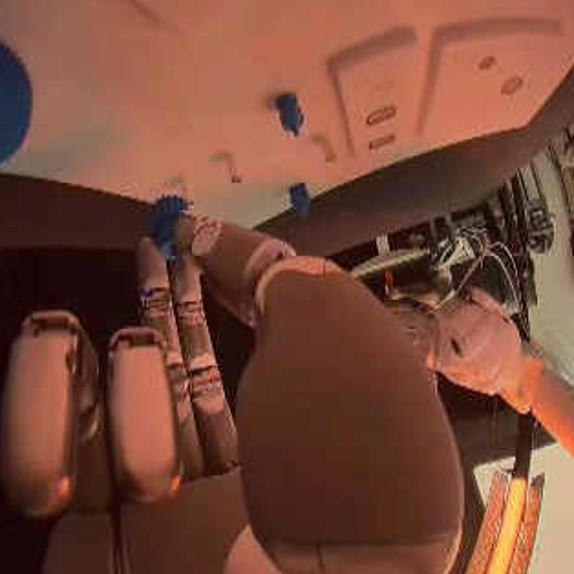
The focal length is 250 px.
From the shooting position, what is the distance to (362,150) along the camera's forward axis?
0.697 ft

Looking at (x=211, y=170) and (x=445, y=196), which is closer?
(x=211, y=170)

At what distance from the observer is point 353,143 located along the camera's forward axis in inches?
7.83

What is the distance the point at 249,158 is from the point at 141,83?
0.339 feet

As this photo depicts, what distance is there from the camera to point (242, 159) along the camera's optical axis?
0.616 ft

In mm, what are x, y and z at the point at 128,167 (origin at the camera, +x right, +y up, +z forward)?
(-105, 70, 140)

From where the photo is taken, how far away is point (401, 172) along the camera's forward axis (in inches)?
11.68

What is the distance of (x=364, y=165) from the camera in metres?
0.256

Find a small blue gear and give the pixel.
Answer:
(165, 220)

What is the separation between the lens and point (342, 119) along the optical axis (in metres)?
0.175

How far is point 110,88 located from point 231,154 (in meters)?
0.099

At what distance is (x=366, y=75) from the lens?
0.128 metres

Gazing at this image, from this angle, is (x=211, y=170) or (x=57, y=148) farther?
(x=211, y=170)

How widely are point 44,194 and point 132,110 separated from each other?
0.319 feet

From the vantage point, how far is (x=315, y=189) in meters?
0.283

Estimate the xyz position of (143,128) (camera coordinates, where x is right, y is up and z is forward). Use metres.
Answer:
(-0.080, 0.077, 0.118)

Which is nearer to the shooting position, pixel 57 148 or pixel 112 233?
pixel 57 148

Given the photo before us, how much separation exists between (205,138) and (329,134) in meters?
0.098
